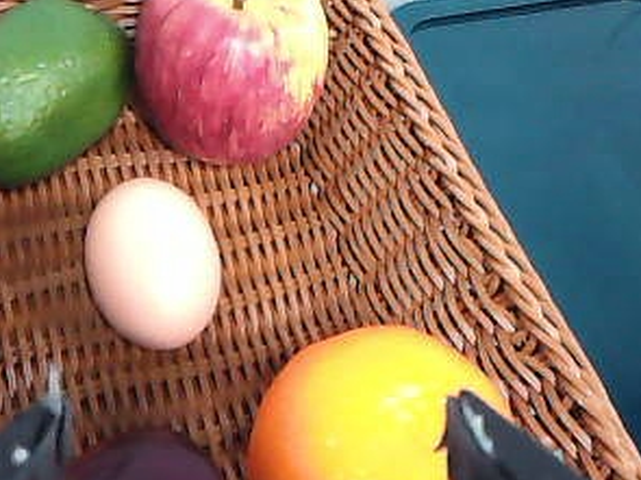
Q1. From the camera's view, a person staring at the apple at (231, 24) hears 'look at the green fruit at (29, 90)'. Which way do they turn, right or left?
A1. Left.

Q2. Would a coin placed midway between the green fruit at (29, 90) and the apple be on the right of the apple in the photo?
A2. No.

Q3. Which side of the egg at (148, 242) do I nudge, right or left, so it ends up farther from the middle of the image?
A3. Right.

Q4. If rows were numbered upward starting from the bottom edge, which of the green fruit at (29, 90) or the egg at (148, 242) would be in a lower-numbered row?
A4. The egg.

